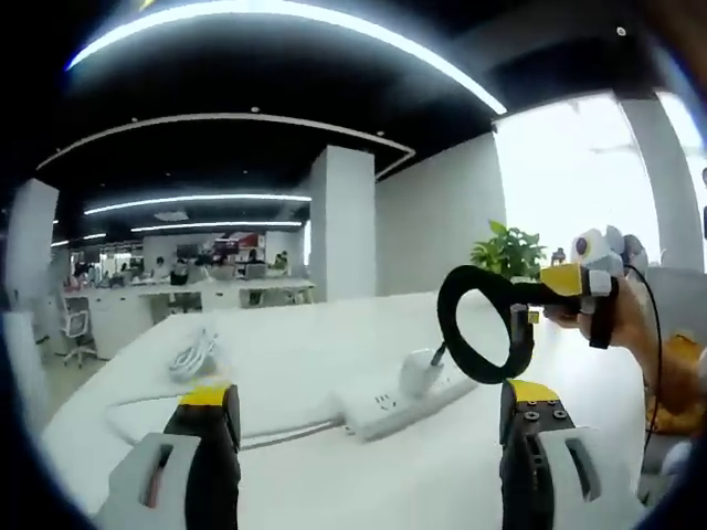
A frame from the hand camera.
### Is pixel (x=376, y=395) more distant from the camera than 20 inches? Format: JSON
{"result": false}

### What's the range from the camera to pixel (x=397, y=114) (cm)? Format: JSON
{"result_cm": 225.0}

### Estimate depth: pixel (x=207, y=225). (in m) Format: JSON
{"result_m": 4.383}

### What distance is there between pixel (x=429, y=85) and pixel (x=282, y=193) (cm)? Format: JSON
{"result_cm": 351.4}

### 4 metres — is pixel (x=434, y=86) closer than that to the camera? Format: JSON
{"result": true}

